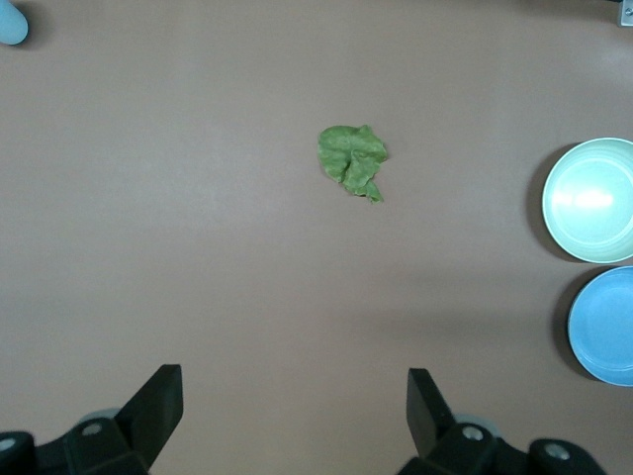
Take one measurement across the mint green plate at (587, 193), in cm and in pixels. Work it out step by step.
True size ≈ 18.9 cm
Opposite edges: (587, 142), (587, 260)
Size in pixels = 260 - 142 = 118 px
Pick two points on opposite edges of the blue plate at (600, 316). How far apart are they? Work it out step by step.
True size ≈ 17.1 cm
Opposite edges: (600, 274), (600, 379)
Size in pixels = 379 - 274 = 105 px
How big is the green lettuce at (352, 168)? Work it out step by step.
True size ≈ 10.6 cm
Opposite edges: (352, 127), (352, 193)
Size in pixels = 193 - 127 = 66 px
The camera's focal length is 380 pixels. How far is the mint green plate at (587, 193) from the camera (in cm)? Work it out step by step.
Distance from the camera = focal length * true size / size in pixels = 380 * 18.9 / 118 = 60.9 cm
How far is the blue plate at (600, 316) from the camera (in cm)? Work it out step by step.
Distance from the camera = focal length * true size / size in pixels = 380 * 17.1 / 105 = 61.9 cm
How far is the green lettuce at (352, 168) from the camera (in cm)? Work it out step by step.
Distance from the camera = focal length * true size / size in pixels = 380 * 10.6 / 66 = 61.0 cm
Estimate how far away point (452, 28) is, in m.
0.619
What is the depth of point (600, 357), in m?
0.630
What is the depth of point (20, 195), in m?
0.641
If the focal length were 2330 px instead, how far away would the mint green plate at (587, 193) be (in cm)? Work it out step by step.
Distance from the camera = focal length * true size / size in pixels = 2330 * 18.9 / 118 = 373.2 cm
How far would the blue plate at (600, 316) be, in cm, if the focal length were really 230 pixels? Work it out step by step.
Distance from the camera = focal length * true size / size in pixels = 230 * 17.1 / 105 = 37.5 cm
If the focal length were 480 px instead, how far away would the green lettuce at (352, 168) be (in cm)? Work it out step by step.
Distance from the camera = focal length * true size / size in pixels = 480 * 10.6 / 66 = 77.1 cm
